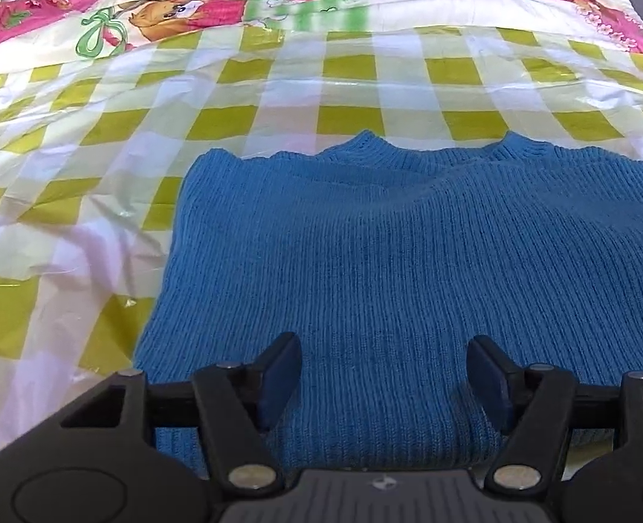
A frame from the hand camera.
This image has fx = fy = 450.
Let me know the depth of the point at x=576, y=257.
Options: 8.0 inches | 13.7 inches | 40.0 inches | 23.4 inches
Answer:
8.0 inches
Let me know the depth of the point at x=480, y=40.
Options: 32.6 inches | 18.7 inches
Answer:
18.7 inches
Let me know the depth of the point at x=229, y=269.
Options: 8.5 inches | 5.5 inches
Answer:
8.5 inches
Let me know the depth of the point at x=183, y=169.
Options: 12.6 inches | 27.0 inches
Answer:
12.6 inches
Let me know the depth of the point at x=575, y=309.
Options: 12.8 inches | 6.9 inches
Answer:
6.9 inches
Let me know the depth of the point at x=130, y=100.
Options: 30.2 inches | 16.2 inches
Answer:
16.2 inches
